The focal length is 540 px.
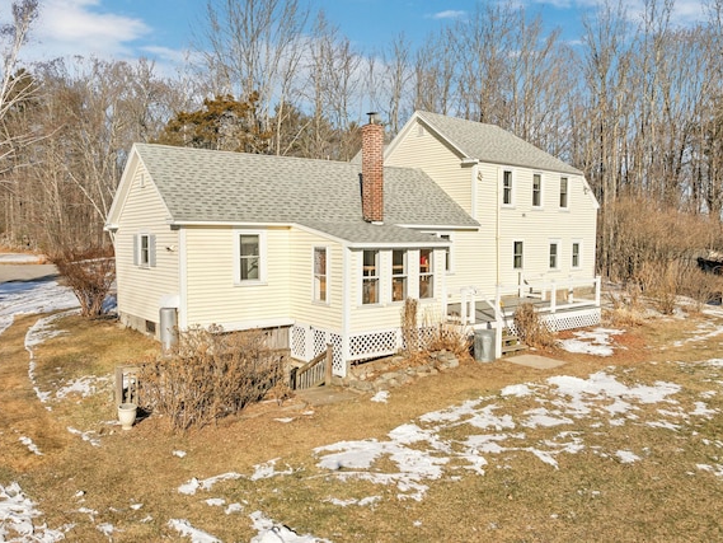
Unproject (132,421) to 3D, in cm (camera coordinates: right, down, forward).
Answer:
(-423, 277, 981)

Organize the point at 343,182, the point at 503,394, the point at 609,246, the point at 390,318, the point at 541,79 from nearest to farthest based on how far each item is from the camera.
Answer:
the point at 503,394
the point at 390,318
the point at 343,182
the point at 609,246
the point at 541,79

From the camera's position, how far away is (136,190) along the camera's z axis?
672 inches

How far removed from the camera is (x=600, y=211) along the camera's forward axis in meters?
39.1

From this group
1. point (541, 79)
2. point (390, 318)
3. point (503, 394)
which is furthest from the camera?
point (541, 79)

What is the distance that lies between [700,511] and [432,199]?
15.3 metres

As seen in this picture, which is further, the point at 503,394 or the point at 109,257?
the point at 109,257

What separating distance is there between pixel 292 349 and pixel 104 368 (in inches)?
201

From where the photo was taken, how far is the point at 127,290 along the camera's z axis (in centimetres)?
1838

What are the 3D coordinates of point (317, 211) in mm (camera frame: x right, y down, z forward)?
(-1403, -1877, 16816)

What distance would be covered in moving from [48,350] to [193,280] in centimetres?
526

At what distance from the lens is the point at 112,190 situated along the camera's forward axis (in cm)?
4215

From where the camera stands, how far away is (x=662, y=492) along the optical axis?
291 inches

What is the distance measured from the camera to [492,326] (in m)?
16.5

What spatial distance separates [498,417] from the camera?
1041 cm

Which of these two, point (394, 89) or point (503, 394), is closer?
point (503, 394)

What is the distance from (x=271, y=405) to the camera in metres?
11.1

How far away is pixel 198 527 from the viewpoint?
642cm

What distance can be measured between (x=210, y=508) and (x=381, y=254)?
28.1 ft

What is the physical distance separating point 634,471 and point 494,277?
46.5ft

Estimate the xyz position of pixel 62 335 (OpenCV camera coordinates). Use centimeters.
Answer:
(-991, 211, 1756)

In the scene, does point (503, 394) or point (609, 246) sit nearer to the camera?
point (503, 394)

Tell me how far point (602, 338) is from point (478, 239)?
19.3 ft
